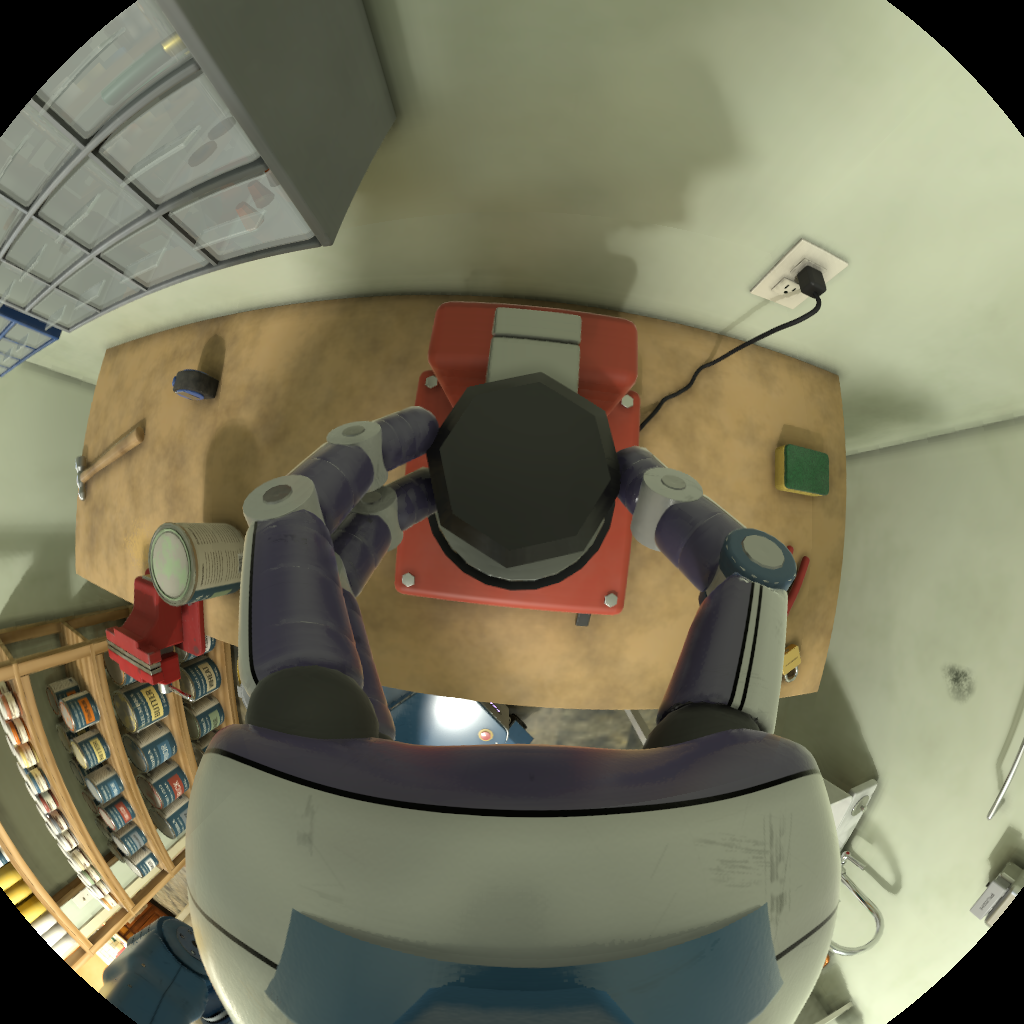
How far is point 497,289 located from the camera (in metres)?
0.467

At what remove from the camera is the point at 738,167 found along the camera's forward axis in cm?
18.9

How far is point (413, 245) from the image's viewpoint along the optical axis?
372 millimetres

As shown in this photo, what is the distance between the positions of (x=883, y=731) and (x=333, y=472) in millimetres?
1295

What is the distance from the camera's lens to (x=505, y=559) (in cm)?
11.4

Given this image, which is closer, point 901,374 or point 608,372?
point 608,372

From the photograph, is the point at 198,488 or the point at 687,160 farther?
the point at 198,488

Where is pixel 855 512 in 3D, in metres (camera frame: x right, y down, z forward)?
(1.067, 0.002, 0.849)

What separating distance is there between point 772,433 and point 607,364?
38.9 centimetres

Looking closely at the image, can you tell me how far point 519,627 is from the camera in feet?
1.536

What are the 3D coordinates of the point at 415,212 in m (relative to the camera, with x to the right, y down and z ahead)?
(-0.103, -0.321, 0.313)

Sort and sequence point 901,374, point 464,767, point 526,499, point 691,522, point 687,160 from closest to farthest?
point 464,767
point 691,522
point 526,499
point 687,160
point 901,374

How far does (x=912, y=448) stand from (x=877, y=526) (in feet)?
0.833

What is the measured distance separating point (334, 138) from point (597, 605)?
0.464 metres

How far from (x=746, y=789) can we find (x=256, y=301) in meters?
0.732

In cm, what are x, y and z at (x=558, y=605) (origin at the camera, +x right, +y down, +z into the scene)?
(5.0, 10.0, 40.0)

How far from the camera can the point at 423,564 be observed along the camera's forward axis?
402mm

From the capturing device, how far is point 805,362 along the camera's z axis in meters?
0.477

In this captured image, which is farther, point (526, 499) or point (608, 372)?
point (608, 372)

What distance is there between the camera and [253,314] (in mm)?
487

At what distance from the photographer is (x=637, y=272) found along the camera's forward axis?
0.387 metres

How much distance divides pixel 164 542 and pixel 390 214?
487mm

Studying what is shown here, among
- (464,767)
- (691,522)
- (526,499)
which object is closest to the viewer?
(464,767)
